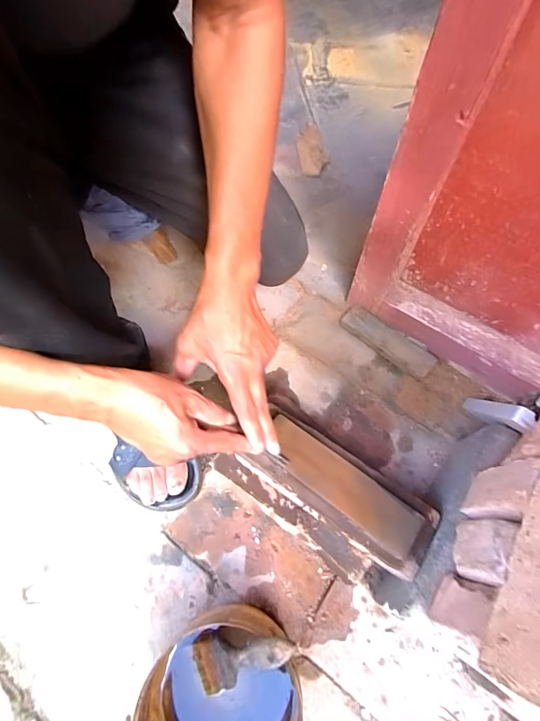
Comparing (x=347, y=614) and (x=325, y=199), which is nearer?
(x=347, y=614)

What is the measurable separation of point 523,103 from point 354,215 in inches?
16.51

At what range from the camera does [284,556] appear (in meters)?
0.485

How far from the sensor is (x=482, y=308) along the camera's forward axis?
1.833 feet

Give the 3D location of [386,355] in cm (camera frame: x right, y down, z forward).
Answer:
(19.5, -0.8, 60.5)

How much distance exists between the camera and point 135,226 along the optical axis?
0.526m

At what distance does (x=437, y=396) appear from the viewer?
58.8cm

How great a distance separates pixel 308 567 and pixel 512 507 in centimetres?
27.4

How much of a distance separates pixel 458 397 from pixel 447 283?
0.181 metres

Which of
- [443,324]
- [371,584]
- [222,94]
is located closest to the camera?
[222,94]

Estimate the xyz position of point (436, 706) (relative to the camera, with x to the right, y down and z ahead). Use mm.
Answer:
(193, 400, 420)

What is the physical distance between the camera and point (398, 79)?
3.337ft

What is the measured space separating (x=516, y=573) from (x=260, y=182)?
39.0 centimetres

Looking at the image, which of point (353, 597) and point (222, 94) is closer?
point (222, 94)

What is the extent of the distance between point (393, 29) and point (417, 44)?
11.8 centimetres

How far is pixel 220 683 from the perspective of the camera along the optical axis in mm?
378

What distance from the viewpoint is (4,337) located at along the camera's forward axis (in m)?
0.275

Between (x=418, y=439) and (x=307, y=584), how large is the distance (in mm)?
264

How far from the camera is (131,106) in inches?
15.31

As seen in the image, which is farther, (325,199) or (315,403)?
(325,199)

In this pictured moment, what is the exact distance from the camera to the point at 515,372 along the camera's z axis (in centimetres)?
53.5

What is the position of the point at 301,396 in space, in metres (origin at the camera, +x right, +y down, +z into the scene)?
(0.051, 0.058, 0.587)

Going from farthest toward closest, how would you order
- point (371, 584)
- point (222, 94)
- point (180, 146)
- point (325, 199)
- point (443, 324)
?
point (325, 199)
point (443, 324)
point (371, 584)
point (180, 146)
point (222, 94)
